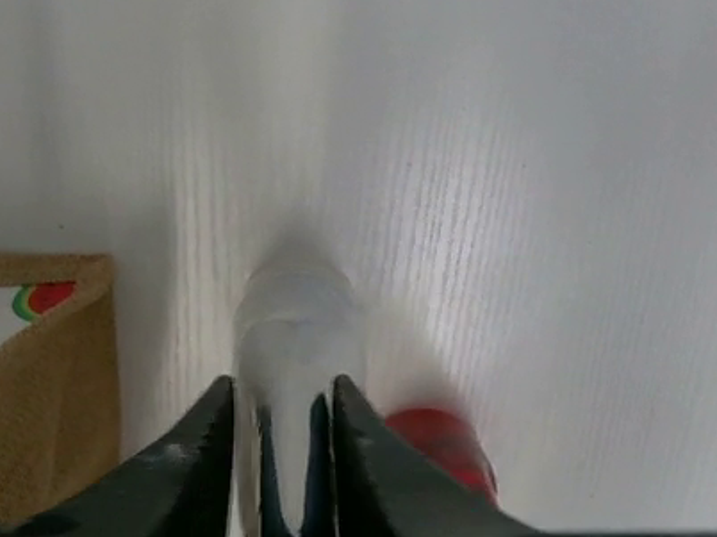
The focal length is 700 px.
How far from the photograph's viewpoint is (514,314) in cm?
28.6

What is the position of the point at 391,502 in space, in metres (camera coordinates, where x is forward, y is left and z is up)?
(0.082, -0.004, -0.027)

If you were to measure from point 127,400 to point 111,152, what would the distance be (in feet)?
0.337

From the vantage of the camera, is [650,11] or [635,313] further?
[635,313]

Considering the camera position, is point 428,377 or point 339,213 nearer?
point 339,213

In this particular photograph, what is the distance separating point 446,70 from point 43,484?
19.5 centimetres

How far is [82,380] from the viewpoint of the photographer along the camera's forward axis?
244mm

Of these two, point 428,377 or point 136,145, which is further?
point 428,377

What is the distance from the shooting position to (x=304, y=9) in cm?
24.7

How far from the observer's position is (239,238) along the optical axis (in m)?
0.269

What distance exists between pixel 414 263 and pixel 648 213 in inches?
3.59

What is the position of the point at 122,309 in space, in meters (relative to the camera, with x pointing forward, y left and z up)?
(0.273, 0.095, -0.016)

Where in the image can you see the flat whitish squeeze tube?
(296, 320)

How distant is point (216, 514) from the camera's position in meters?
0.105

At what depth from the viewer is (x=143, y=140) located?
255mm

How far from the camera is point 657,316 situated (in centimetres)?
29.0

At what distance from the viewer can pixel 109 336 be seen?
0.266 meters

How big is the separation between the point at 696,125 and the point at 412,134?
0.105m
